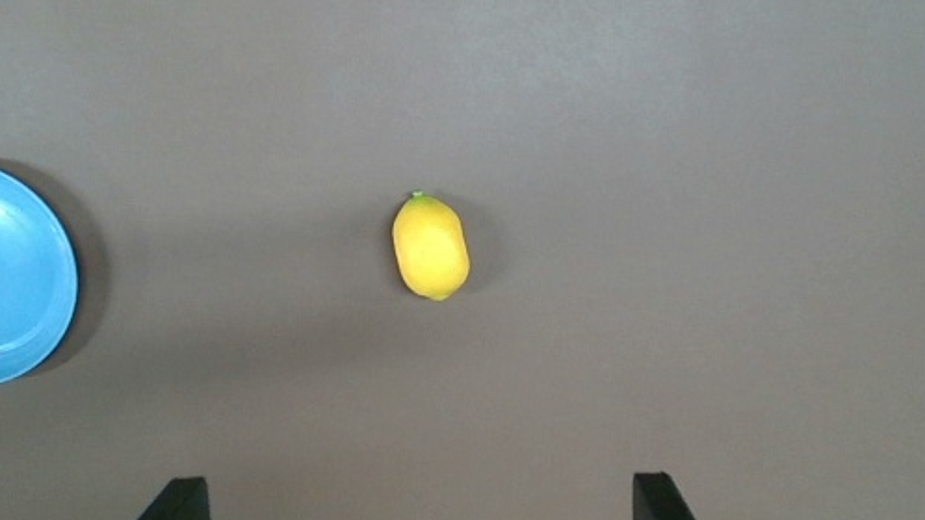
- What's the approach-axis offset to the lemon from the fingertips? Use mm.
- 432 millimeters along the approach axis.
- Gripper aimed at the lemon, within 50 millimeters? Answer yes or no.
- yes
